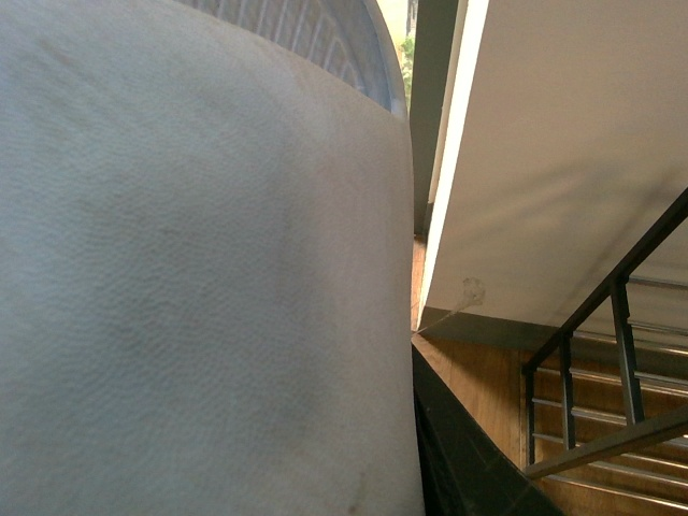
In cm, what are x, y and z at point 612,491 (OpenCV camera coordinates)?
(38.6, 32.7, 60.9)

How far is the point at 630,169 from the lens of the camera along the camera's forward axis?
0.374 m

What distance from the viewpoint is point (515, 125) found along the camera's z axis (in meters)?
0.382

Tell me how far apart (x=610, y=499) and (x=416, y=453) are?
2.380 ft

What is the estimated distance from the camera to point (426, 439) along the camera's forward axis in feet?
0.224

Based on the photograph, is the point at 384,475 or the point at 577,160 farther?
the point at 577,160

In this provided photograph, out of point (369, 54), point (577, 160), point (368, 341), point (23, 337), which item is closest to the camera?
point (23, 337)

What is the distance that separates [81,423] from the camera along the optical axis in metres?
0.050

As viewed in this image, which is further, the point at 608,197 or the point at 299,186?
the point at 608,197

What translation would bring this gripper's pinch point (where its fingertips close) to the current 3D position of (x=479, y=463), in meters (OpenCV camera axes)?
(0.012, 0.009, -0.038)

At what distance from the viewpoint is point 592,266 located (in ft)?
1.685

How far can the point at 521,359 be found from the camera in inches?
27.63

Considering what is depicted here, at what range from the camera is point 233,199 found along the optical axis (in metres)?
0.059

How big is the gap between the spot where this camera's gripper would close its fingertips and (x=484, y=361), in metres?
0.663

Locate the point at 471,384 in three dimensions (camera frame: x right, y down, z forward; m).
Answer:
(0.210, 0.198, 0.702)

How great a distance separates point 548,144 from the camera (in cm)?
38.4

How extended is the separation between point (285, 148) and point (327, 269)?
19 millimetres

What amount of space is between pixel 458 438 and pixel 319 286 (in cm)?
3.3

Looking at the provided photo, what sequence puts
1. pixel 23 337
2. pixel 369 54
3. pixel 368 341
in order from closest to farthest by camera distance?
pixel 23 337, pixel 368 341, pixel 369 54

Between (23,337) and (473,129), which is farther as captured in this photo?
(473,129)

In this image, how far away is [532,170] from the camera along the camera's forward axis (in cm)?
41.4

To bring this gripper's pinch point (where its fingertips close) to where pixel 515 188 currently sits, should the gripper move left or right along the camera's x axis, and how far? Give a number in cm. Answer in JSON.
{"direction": "right", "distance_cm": 16.9}

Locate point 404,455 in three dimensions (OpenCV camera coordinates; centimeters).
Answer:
(1.0, 3.1, 6.9)

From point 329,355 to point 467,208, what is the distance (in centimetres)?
47.0

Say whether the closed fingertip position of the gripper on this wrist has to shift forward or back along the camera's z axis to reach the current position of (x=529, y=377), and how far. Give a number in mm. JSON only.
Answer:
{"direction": "forward", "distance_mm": 580}

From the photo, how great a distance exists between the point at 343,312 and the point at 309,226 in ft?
0.048

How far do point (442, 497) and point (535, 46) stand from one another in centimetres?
35.0
